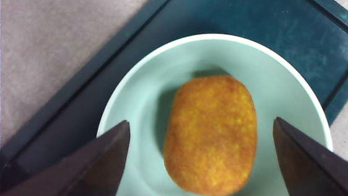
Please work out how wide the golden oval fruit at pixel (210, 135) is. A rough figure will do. 5 cm.
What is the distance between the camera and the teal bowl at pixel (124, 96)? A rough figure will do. 15 cm.
